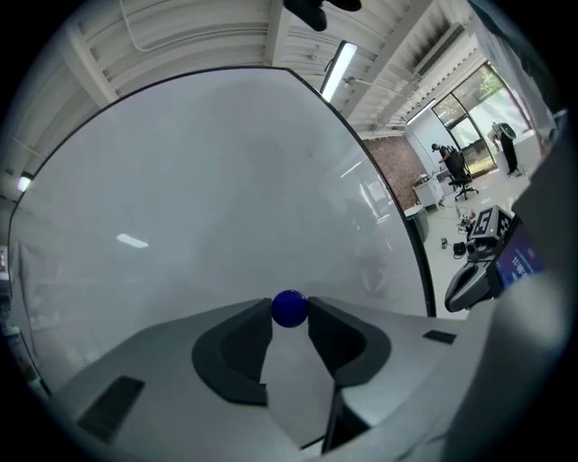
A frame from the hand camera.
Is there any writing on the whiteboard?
No, it looks blank.

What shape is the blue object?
Round, like a ball

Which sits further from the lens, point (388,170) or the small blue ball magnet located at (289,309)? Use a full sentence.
Measured from the camera, the farther of the small blue ball magnet located at (289,309) and point (388,170) is point (388,170).

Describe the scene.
A gripper is in front of a large, blank whiteboard, with a small round object between its dark fingertips. Behind it is a bright room with a pale beamed ceiling, a brick wall, an office chair and large windows.

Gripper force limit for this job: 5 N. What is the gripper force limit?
5 N

